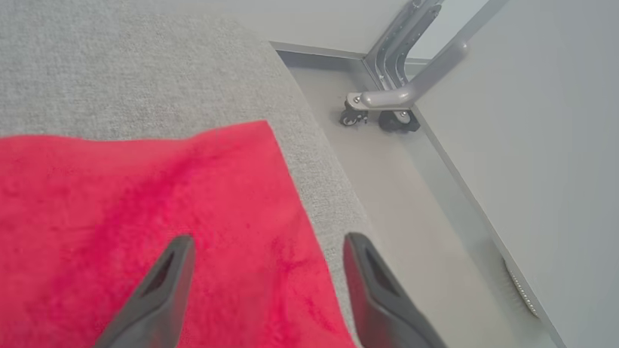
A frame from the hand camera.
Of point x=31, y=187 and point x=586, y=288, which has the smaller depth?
Point x=31, y=187.
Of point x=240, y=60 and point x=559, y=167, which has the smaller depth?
Point x=240, y=60.
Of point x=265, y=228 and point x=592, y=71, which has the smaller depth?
Point x=265, y=228.
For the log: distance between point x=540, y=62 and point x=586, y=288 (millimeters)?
About 376 mm.
